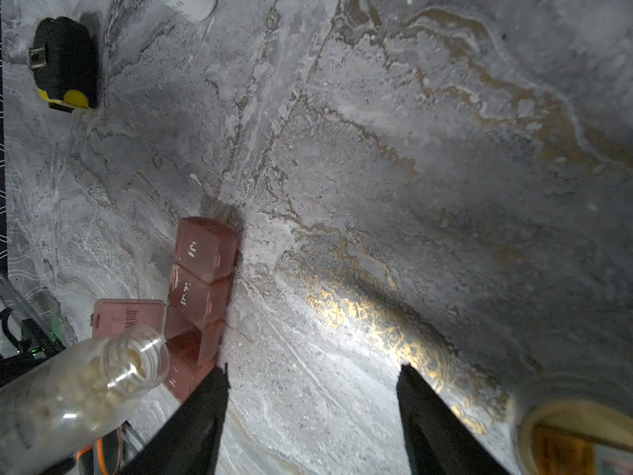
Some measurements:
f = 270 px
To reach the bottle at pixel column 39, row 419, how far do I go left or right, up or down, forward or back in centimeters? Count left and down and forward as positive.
(13.3, 4.9, 1.7)
